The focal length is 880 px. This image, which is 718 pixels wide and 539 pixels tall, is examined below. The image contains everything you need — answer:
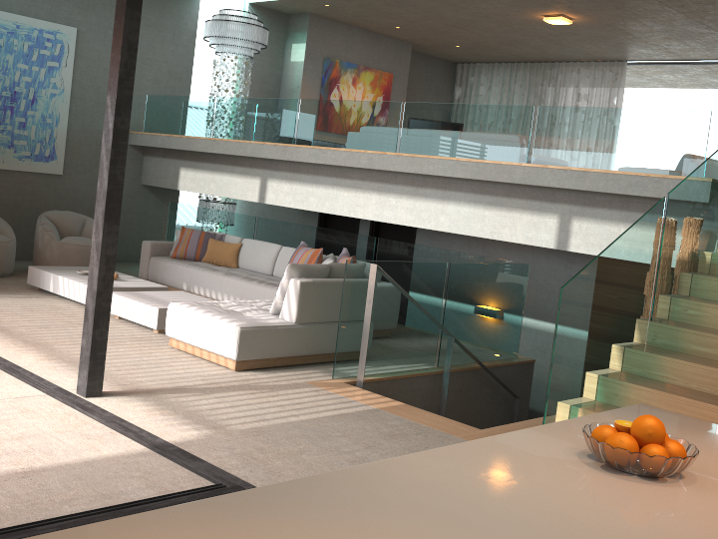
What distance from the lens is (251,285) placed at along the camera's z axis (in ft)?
31.3

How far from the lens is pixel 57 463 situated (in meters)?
4.60

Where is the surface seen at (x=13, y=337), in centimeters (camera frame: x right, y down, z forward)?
(-287, 57, 728)

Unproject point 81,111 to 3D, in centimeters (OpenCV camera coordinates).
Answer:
(-393, -224, 1230)

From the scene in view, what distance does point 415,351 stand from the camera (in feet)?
26.1

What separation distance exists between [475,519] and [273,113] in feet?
31.0

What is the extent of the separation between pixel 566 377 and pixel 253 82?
395 inches

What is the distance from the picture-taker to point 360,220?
12.4 m

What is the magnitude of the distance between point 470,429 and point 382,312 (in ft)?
5.37

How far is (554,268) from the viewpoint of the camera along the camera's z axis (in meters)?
10.3

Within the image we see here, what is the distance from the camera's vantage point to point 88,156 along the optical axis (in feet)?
41.0

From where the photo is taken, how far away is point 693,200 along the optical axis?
21.9ft

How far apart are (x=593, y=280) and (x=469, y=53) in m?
11.8

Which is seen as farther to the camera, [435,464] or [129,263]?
[129,263]

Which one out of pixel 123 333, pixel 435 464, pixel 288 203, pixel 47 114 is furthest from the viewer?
pixel 47 114

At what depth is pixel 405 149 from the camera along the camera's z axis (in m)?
9.54

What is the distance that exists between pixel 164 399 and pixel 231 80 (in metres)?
8.33

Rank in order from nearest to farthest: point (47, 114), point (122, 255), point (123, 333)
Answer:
point (123, 333), point (47, 114), point (122, 255)

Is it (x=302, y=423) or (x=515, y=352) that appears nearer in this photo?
(x=302, y=423)

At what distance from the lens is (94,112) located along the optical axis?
12445 mm

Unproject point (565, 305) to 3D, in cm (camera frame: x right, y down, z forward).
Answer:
(128, 22, 552)

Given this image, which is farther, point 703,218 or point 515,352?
point 515,352

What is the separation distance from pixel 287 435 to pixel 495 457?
10.5 ft
